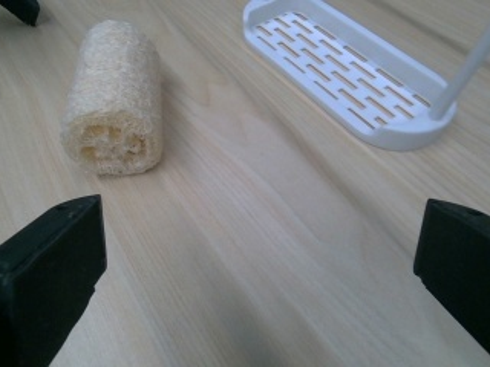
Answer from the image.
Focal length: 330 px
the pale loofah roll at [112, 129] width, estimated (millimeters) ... 45
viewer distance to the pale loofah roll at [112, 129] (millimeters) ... 163
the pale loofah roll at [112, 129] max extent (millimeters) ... 90
